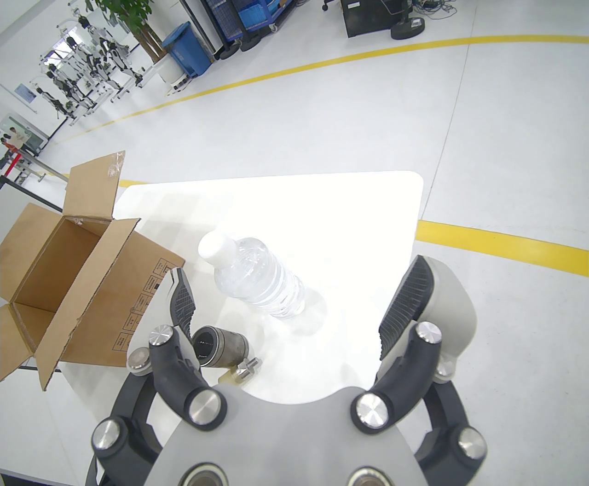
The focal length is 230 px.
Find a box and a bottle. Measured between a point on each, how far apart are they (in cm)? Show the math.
Box: pixel (84, 284), depth ≈ 29.9 cm
Bottle: pixel (248, 272), depth ≈ 21.9 cm
Difference across the image ≈ 24.1 cm
Depth difference = 29.9 - 21.9 = 8.0 cm
Total distance = √(difference across the image² + depth difference²) = √(24.1² + 8.0²) = 25.4 cm
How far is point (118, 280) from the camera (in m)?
0.376
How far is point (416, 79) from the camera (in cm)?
134.8
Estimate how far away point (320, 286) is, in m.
0.330
